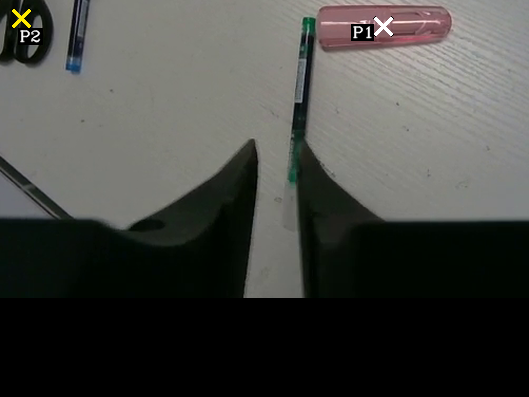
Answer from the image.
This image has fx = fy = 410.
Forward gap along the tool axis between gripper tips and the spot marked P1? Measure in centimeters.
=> 12.4
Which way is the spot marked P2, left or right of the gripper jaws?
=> left
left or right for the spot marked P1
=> right
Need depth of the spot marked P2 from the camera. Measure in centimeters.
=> 34.0
